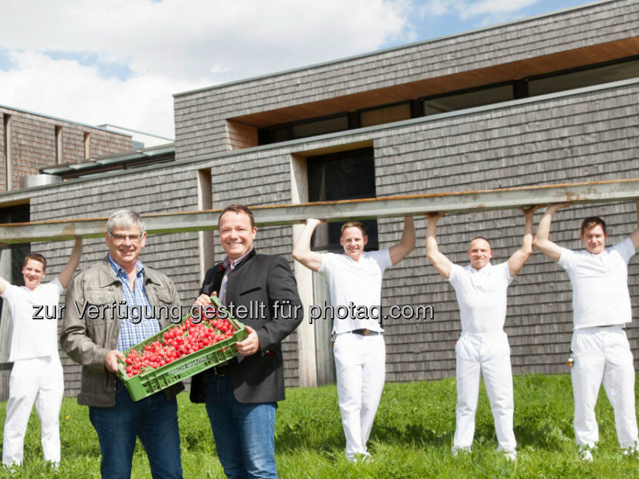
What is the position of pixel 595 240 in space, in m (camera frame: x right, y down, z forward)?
(2.20, 0.01, 7.24)

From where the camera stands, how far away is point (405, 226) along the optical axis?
7.33m

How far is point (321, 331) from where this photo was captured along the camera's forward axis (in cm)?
1642

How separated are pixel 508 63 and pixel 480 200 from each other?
9655mm

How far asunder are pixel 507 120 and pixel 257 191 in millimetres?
4794

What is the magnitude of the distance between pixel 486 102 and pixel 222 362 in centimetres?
1413

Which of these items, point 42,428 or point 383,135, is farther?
point 383,135

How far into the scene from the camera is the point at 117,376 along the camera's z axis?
4.54m

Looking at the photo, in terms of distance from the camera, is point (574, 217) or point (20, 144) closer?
point (574, 217)

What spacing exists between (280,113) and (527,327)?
24.6ft

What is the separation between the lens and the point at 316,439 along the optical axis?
8.09 meters

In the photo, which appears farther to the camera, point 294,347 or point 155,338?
point 294,347

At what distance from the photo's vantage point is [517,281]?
13.9m

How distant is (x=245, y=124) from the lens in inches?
757

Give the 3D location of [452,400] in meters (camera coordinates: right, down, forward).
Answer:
(1.66, 2.02, 11.17)

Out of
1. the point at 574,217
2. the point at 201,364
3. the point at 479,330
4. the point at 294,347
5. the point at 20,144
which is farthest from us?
the point at 20,144

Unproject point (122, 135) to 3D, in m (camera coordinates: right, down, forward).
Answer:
(-7.01, -3.70, 30.75)

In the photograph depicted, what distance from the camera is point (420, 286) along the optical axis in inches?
576

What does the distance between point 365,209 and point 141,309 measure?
2.98m

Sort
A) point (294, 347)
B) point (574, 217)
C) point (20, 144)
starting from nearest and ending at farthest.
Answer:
point (574, 217)
point (294, 347)
point (20, 144)

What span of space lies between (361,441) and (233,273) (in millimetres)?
2909

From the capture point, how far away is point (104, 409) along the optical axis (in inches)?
181

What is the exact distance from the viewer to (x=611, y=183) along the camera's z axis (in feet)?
24.0
